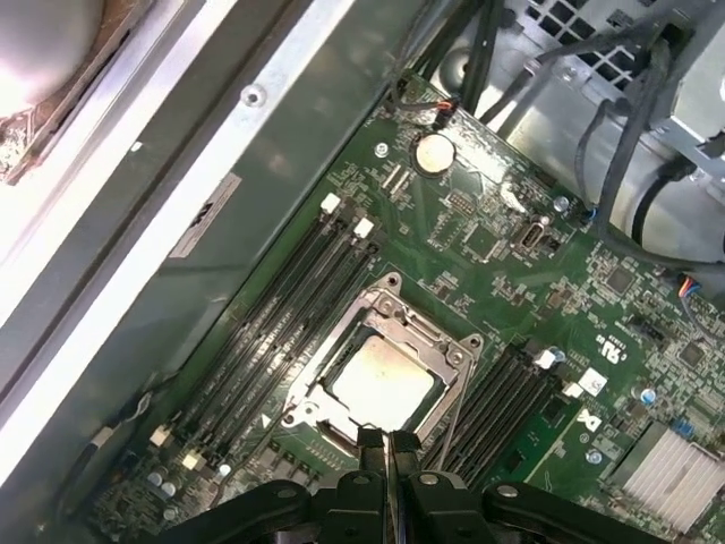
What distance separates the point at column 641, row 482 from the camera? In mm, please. 240 millimeters
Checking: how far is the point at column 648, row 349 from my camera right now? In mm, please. 248 millimeters
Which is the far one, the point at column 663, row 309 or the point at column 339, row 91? the point at column 663, row 309
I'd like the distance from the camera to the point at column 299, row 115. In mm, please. 141 millimeters
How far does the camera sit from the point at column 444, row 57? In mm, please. 255 millimeters
